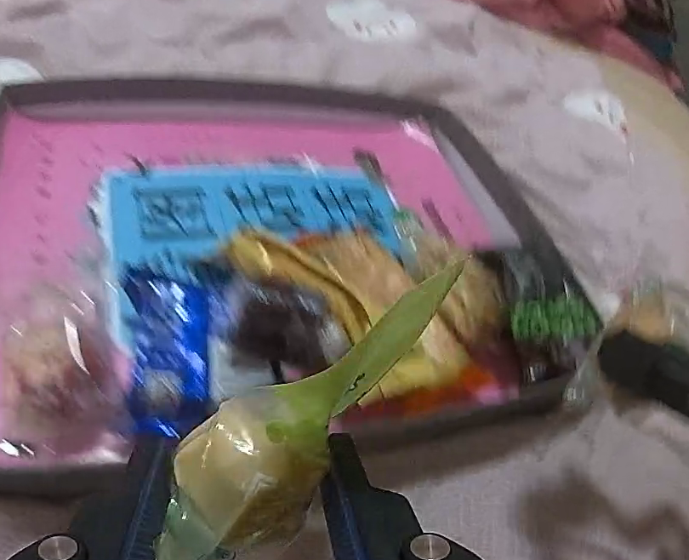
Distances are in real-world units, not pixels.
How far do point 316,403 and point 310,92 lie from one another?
0.903 feet

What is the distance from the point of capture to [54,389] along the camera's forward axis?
141 millimetres

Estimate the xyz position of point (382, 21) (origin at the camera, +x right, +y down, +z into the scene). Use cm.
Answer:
(4.8, -26.7, 49.9)

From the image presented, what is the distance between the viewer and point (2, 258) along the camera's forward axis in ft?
0.642

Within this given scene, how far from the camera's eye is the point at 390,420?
184 mm

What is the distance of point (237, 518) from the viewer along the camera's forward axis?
0.306 feet

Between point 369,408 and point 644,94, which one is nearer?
point 369,408

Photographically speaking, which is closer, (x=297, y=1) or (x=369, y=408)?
(x=369, y=408)

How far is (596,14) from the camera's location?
105.1cm

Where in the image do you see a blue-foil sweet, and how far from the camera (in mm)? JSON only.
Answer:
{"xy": [165, 343], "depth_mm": 173}

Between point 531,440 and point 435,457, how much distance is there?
5.7 centimetres

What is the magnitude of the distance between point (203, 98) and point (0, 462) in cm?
24.0

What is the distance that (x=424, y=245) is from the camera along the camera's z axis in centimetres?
25.3

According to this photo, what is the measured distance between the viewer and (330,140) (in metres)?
0.339

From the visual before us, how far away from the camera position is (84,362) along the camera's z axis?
15.0cm

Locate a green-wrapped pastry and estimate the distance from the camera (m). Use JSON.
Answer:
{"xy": [252, 470], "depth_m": 0.094}

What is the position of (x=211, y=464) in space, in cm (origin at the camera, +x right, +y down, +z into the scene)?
(-2.6, 3.7, 9.7)

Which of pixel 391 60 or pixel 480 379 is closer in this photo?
pixel 480 379

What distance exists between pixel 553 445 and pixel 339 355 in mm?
132
